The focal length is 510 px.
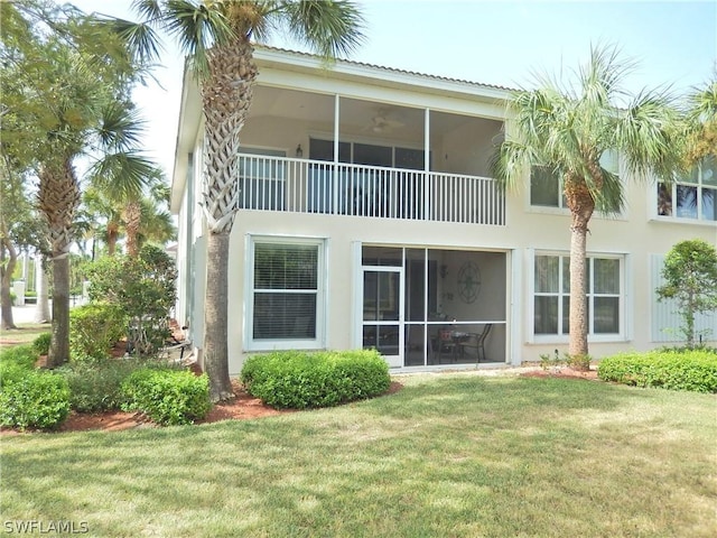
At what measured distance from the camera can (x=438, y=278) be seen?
14352 millimetres

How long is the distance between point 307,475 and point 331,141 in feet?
35.0

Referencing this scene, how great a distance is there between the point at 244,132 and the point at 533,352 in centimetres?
915

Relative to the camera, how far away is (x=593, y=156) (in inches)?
418

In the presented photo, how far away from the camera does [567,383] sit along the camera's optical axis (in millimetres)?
9531

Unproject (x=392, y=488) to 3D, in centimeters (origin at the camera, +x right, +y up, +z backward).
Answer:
(31, -198, -460)

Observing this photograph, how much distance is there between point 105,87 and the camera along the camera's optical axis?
28.7ft

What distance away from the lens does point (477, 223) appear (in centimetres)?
1212

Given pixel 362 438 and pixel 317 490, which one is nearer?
pixel 317 490

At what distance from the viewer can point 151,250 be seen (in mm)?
16375

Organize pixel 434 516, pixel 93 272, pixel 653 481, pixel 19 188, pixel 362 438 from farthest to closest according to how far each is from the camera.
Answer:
pixel 93 272, pixel 19 188, pixel 362 438, pixel 653 481, pixel 434 516

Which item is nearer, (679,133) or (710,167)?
(679,133)

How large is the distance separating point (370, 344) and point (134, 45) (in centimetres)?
708

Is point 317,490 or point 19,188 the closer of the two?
point 317,490

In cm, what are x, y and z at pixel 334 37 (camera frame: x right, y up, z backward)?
(-40, 380, -837)

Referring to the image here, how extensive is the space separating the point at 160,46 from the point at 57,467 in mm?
6193

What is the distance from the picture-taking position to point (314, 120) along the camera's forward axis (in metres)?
13.6

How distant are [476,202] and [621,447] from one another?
7.43 m

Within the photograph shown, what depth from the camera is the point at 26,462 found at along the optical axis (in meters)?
5.25

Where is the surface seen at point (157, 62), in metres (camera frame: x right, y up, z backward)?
(-3.15, 3.24, -7.97)

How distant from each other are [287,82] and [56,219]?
538cm

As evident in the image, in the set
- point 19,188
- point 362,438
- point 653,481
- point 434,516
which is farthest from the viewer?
point 19,188

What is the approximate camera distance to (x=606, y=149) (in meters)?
10.9
